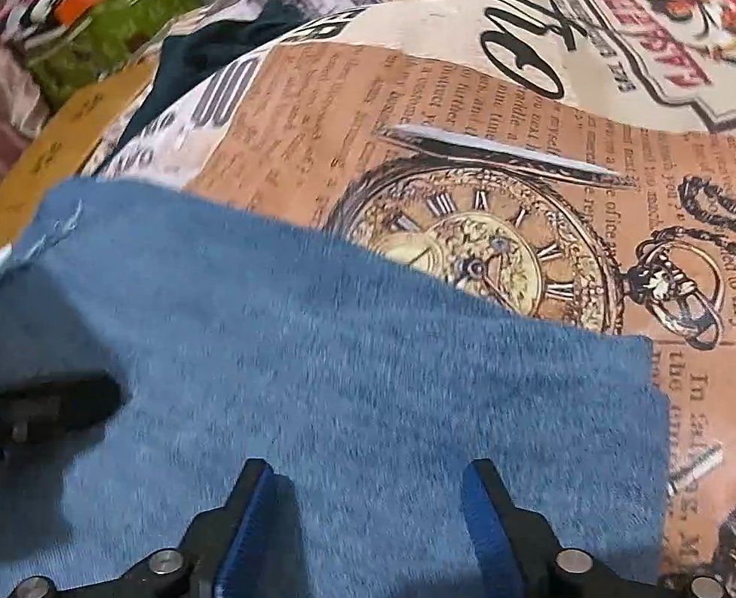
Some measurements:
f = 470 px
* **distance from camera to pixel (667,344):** 15 cm
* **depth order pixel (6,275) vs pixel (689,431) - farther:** Pixel (6,275)
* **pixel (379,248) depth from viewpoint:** 20 cm
